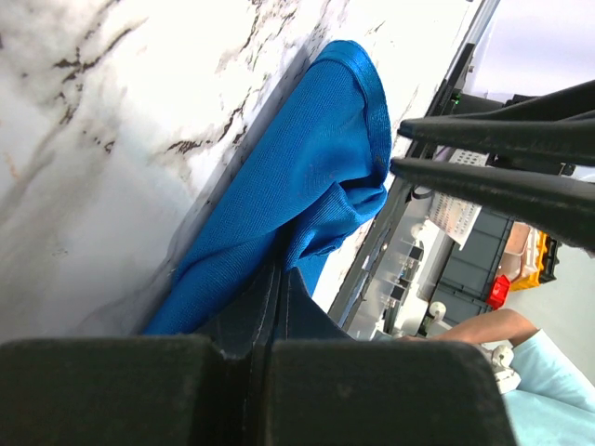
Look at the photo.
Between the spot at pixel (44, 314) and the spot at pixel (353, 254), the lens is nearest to the spot at pixel (44, 314).
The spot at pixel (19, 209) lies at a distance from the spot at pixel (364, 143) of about 11cm.
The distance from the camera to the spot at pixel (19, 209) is 6cm.
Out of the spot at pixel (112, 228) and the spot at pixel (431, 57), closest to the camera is the spot at pixel (112, 228).
